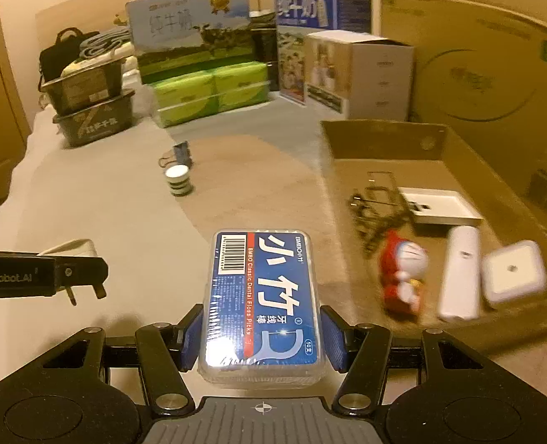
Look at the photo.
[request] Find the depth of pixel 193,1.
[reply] It's 53.2 centimeters away.
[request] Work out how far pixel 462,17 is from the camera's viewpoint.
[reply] The camera is 30.9 centimeters from pixel 462,17.
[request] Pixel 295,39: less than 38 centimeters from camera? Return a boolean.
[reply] false
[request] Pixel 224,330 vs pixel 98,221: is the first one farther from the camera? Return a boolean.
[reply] false
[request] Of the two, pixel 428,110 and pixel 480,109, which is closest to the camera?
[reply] Pixel 480,109, I think.
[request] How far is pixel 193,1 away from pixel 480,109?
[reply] 58.7 centimeters
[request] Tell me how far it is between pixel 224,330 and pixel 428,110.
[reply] 48.8 centimeters
